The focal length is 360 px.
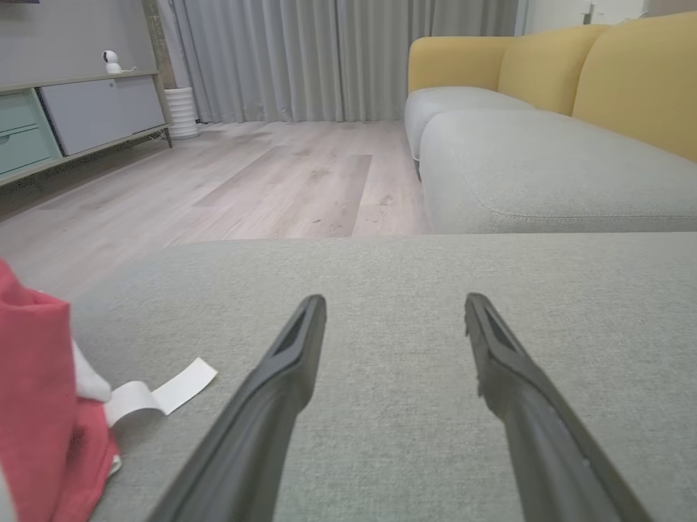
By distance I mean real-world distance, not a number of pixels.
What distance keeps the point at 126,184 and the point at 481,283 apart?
7.047 feet

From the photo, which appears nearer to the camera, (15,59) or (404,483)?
(404,483)

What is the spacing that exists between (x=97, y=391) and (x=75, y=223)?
163.5 centimetres

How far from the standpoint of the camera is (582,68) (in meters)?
1.304

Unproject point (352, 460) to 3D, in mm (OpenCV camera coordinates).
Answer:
(2, 95, 165)

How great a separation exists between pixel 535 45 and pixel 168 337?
218.4 centimetres

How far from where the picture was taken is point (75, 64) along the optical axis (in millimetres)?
2266

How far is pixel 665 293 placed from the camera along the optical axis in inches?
9.43

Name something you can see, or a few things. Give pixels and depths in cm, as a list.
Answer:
- low cabinet [15, 130]: 164.8 cm

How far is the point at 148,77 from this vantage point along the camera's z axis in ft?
8.161

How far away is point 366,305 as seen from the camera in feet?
0.885

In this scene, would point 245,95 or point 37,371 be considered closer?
point 37,371

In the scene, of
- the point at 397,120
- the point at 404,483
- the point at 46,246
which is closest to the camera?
the point at 404,483

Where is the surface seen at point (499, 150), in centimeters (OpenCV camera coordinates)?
(33.2, -24.5, 76.1)

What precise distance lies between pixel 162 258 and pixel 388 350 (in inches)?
11.53

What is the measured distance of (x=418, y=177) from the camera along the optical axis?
179.8 centimetres

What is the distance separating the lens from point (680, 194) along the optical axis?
513mm

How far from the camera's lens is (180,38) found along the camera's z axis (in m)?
3.382
